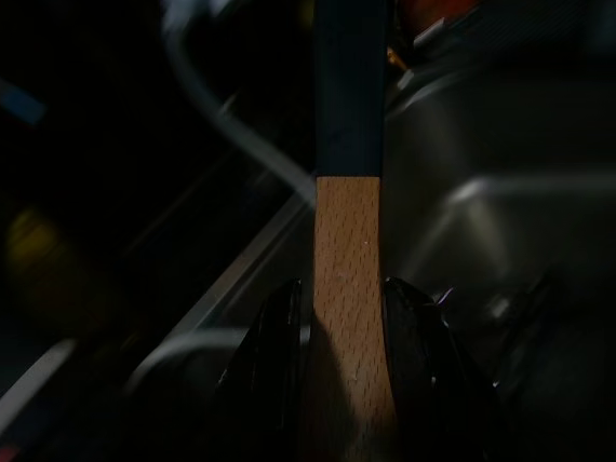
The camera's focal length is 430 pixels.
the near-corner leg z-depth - Not found
